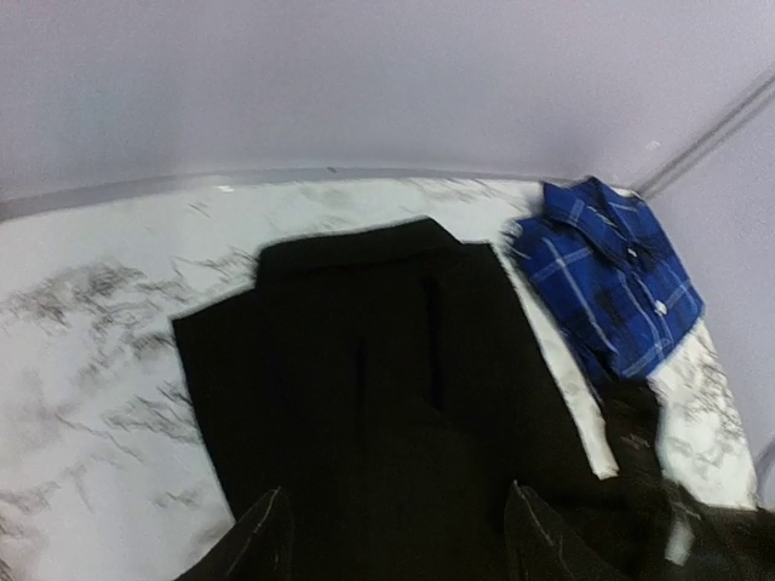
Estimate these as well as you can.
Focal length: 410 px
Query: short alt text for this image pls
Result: Clothes on a marble-look surface
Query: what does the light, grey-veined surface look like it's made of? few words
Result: Marble or a marble-look material
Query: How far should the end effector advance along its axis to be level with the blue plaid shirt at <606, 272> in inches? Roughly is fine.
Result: The remaining forward travel before the fingers are even with the blue plaid shirt at <606, 272> is 11 in.
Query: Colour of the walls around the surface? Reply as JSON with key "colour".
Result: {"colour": "light grey"}
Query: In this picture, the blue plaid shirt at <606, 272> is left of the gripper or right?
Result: Relative to my fingers, the blue plaid shirt at <606, 272> is on my right.
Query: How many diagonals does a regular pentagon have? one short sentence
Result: A regular pentagon has five diagonals.
